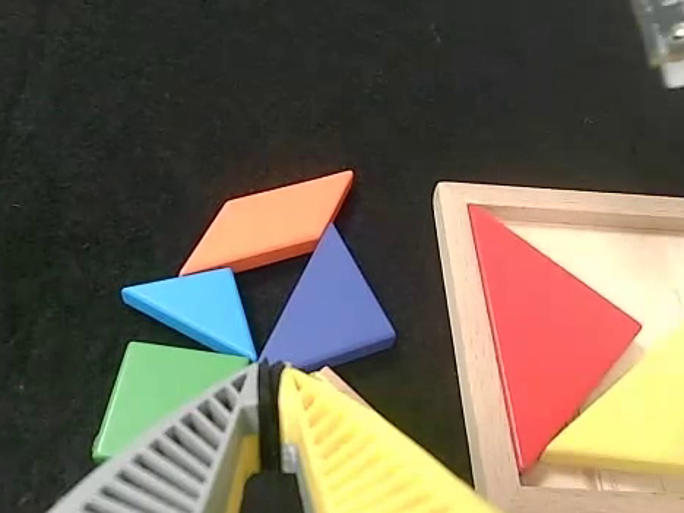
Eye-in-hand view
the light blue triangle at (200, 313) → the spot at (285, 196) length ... 53 millimeters
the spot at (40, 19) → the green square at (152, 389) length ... 177 millimeters
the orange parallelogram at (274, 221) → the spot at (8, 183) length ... 90 millimeters
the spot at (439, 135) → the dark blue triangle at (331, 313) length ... 98 millimeters
